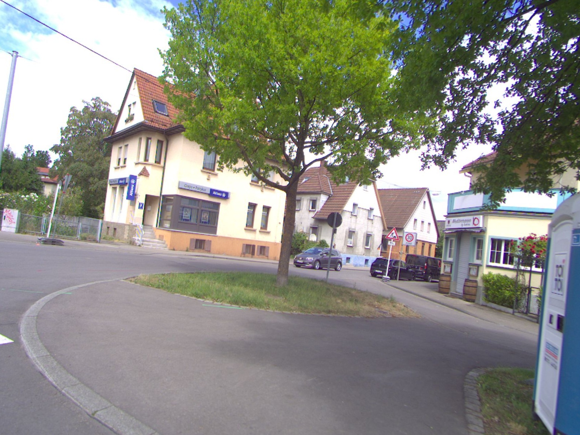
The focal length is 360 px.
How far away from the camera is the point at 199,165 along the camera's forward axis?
23459 millimetres

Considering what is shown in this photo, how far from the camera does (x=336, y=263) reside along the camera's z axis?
25814 millimetres

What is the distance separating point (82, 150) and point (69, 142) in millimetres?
3010

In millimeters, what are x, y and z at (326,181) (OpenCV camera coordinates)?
(3776, -3626, 37948)

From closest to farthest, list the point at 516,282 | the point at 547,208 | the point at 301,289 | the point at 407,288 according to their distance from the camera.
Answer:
1. the point at 301,289
2. the point at 516,282
3. the point at 547,208
4. the point at 407,288

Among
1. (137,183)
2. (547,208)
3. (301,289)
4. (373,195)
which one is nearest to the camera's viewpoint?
(301,289)

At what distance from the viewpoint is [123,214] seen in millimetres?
24644

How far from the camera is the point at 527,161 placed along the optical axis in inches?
236

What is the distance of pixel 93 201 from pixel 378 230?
34746 millimetres

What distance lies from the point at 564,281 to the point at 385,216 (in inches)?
1690

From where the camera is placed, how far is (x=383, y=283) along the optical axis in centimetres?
2098

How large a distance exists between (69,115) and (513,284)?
53.8 meters

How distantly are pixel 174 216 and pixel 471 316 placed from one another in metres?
17.0

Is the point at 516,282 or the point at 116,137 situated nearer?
the point at 516,282

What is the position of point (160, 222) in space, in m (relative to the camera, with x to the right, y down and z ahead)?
(-8.81, 0.29, 23.79)

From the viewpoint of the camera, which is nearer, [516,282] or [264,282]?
[264,282]

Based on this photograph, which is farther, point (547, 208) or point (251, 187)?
point (251, 187)

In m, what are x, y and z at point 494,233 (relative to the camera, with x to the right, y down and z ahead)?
(8.94, 0.68, 16.10)

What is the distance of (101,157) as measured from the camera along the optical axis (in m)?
44.3

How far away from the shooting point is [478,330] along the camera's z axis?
10.1 meters

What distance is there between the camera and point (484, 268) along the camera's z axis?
1616 cm

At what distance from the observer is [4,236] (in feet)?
49.0

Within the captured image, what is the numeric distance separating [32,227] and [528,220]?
23306 millimetres
